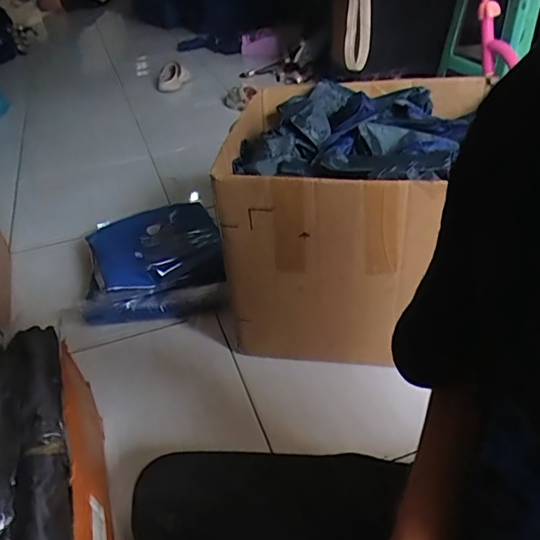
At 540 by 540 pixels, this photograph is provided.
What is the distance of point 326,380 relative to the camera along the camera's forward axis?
2.593ft

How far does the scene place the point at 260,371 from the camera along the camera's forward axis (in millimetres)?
817

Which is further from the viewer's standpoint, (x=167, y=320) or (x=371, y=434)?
(x=167, y=320)

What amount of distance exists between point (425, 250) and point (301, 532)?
370 millimetres

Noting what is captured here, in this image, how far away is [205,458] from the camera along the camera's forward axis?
0.59m

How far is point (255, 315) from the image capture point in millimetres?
794

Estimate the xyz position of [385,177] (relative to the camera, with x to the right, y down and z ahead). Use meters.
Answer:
(0.140, -0.112, 0.604)

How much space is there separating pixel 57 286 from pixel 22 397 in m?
0.69

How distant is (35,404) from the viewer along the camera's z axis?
52.0 centimetres

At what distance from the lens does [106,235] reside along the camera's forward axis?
1.01 m

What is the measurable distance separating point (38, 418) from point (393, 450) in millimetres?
461

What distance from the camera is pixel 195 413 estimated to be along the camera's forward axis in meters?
0.77

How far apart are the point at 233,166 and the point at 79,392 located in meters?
0.39

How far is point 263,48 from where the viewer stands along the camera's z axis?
2343 mm

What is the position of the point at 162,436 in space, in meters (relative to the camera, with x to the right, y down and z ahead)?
(-0.161, 0.250, 0.745)

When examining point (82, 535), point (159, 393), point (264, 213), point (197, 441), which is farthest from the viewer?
point (159, 393)

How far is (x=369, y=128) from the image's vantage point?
2.451 feet

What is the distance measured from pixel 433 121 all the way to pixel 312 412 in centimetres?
49.6

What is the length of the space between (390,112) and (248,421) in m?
0.57

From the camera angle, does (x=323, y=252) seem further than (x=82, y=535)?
Yes

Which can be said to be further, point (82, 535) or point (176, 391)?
point (176, 391)

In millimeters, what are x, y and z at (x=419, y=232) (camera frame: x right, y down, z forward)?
(193, -48, 641)

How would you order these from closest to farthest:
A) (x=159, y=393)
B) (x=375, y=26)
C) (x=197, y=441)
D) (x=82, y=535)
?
(x=82, y=535), (x=197, y=441), (x=159, y=393), (x=375, y=26)
